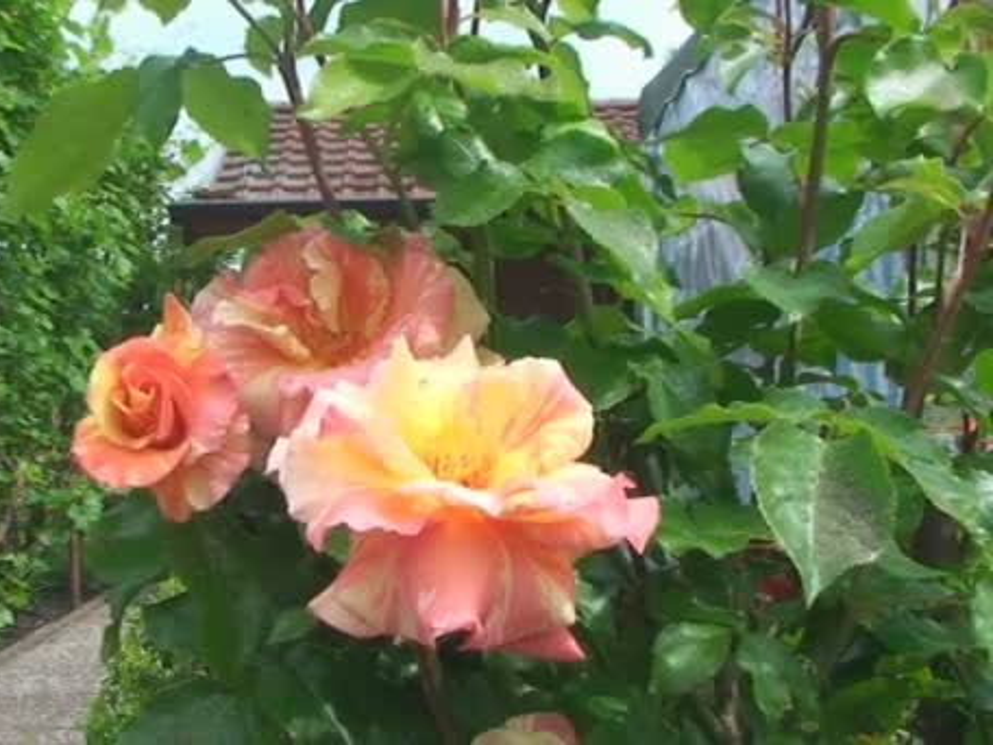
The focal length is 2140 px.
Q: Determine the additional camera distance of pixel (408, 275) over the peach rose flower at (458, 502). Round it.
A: Pixel (408, 275) sits deeper in the scene than the peach rose flower at (458, 502), by 0.11 metres.
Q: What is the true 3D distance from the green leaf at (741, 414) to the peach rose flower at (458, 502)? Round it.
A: Going straight from the green leaf at (741, 414) to the peach rose flower at (458, 502) covers 0.12 metres.
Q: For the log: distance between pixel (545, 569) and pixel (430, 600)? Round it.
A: Pixel (545, 569) and pixel (430, 600) are 0.03 metres apart.
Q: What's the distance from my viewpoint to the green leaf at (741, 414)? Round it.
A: The distance between the camera and the green leaf at (741, 414) comes out to 0.64 metres.
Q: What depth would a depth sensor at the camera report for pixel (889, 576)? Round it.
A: Relative to the camera, pixel (889, 576) sits at a depth of 0.67 metres.
